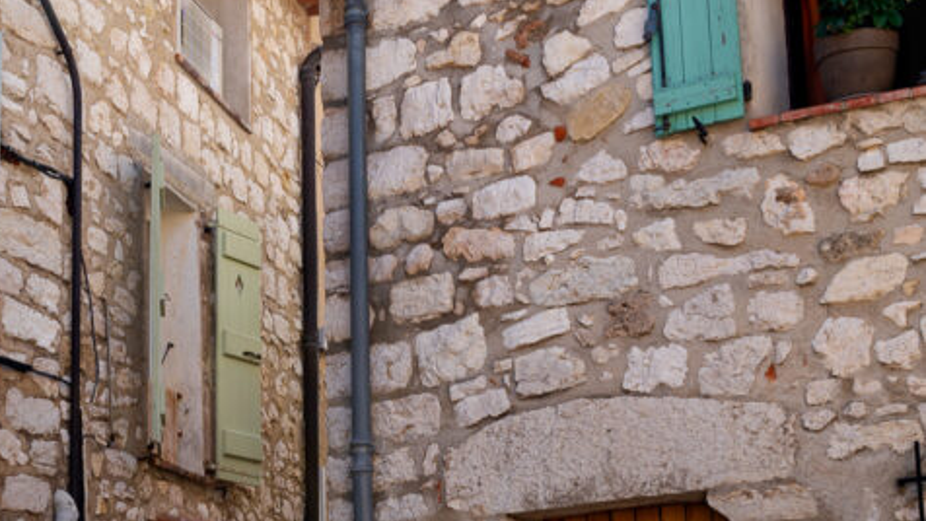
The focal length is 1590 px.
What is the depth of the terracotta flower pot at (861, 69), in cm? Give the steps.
Edge pixels: (815, 64), (897, 64)
Real size: about 30.4 cm
Size in the image = 897 - 815 = 82 px
Depth = focal length * real size / size in the image = 1590 * 30.4 / 82 = 589.5 cm
